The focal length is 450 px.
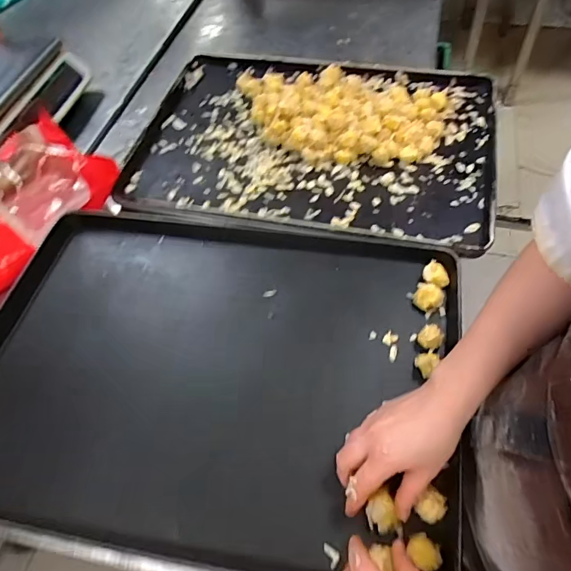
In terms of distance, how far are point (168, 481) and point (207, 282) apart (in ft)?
0.825

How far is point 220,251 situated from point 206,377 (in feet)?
0.602

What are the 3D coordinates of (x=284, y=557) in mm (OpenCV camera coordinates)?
(3, 267, 470)

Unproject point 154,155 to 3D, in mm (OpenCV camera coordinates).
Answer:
(-225, -233, 797)

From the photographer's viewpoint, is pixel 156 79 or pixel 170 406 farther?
pixel 156 79

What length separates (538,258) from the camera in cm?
38.0

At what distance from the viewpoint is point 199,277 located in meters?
0.659

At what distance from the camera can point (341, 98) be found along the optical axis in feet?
2.390

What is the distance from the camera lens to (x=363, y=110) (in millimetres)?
721

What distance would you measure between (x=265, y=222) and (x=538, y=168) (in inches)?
57.96

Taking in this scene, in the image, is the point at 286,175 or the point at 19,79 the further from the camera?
the point at 19,79

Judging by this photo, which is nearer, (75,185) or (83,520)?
(83,520)

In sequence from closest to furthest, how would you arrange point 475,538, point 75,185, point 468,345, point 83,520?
1. point 468,345
2. point 475,538
3. point 83,520
4. point 75,185

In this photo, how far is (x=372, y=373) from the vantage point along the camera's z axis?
0.580 meters

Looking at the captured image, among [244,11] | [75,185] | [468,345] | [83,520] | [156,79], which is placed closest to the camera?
[468,345]

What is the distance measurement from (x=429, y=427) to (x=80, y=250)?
56.1 centimetres

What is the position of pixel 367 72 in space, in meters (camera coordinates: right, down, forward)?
(0.160, -0.409, 0.811)

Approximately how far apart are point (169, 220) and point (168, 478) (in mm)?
354

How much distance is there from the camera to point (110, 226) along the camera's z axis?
27.92 inches

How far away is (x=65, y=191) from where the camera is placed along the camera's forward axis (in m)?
0.702

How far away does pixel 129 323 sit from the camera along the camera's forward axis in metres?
0.647

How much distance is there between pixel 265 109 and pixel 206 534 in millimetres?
634

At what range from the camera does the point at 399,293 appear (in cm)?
61.2
